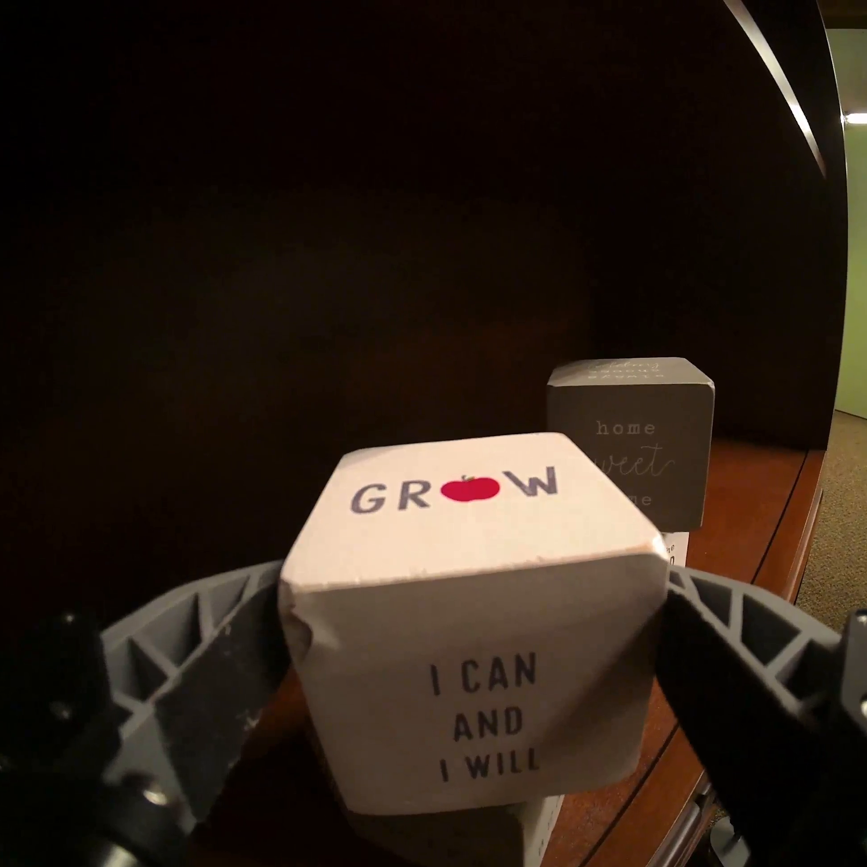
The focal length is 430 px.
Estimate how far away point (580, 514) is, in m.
0.093
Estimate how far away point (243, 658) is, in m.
0.076
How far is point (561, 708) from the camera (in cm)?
9.0
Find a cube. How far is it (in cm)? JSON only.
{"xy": [473, 589], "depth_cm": 7.9}
